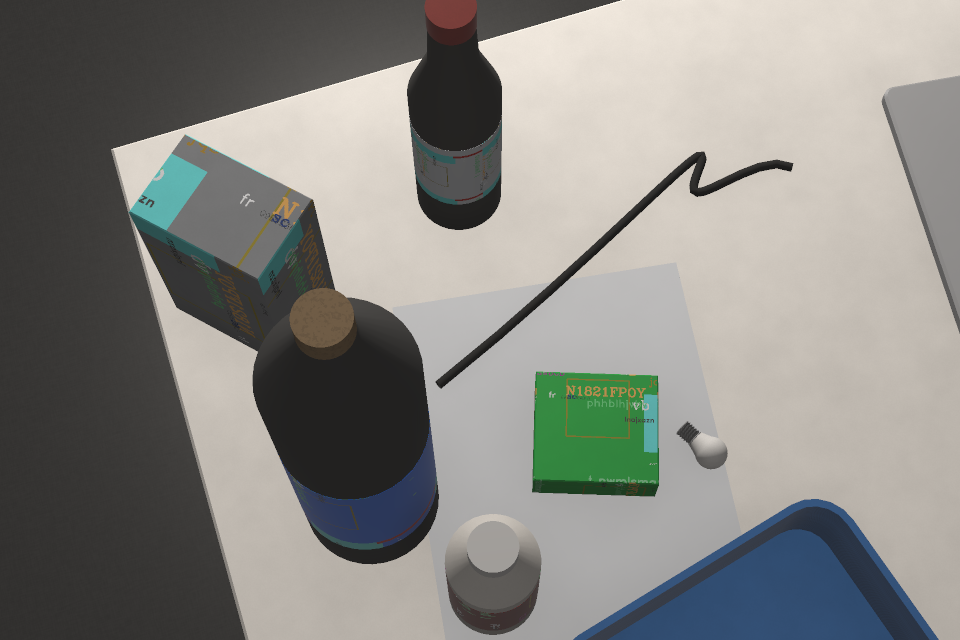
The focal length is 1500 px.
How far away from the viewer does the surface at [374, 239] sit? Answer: 1055 millimeters.
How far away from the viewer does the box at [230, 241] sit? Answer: 890 millimeters.
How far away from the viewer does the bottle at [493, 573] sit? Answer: 848 millimeters.
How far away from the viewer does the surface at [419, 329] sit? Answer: 1028 millimeters.
